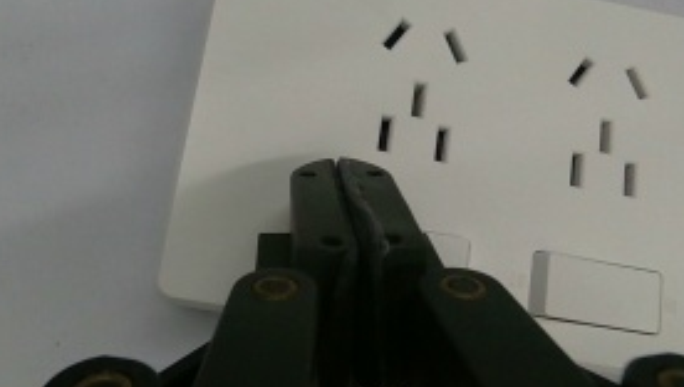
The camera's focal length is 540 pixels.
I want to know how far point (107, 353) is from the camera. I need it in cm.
12.3 cm
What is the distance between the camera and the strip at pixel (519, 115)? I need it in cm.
12.4 cm
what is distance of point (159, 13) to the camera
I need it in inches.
5.5 in
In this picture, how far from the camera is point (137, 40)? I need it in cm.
13.7 cm
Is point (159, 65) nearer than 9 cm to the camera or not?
No
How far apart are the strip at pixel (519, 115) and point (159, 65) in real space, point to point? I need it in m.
0.089 m
